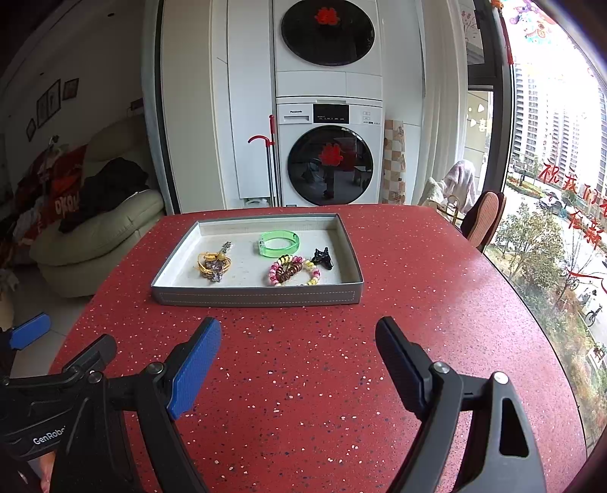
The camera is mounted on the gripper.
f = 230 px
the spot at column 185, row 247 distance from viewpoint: 395 millimetres
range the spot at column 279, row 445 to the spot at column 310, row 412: 44 millimetres
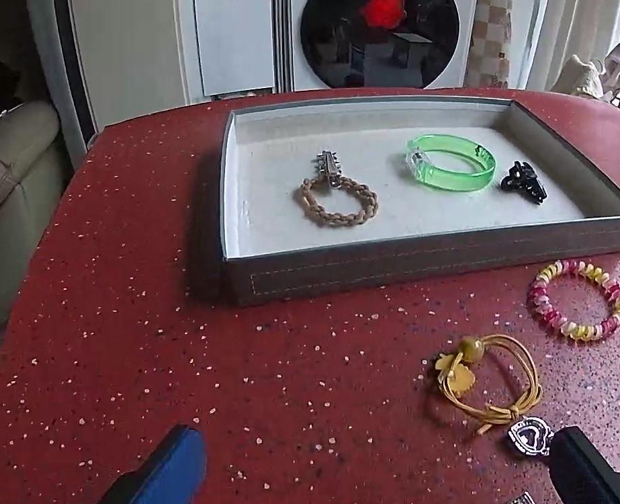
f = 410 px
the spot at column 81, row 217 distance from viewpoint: 326 millimetres
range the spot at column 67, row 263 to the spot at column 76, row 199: 97 millimetres
